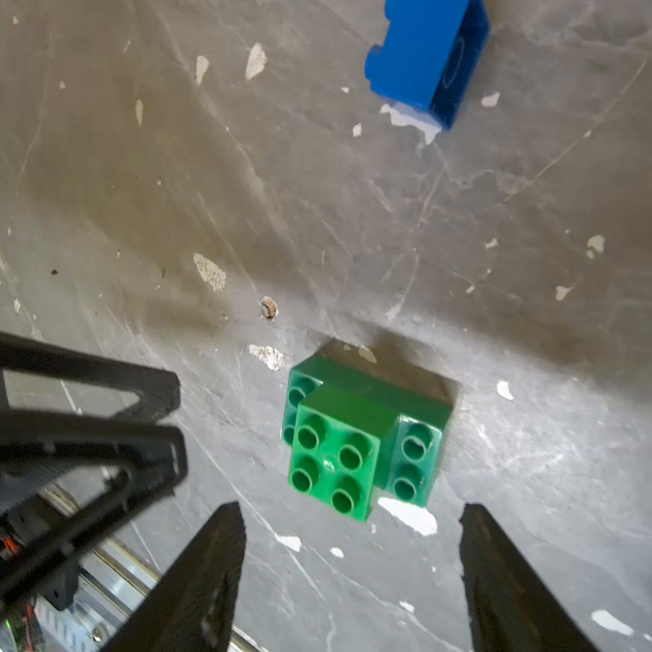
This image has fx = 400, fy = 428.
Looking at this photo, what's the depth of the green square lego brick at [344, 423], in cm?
Looks like 13.4cm.
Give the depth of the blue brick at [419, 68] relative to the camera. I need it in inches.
That's 4.4in.
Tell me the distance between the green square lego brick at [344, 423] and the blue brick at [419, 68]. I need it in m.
0.104m
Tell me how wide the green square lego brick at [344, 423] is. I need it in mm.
About 30mm, judging by the image.
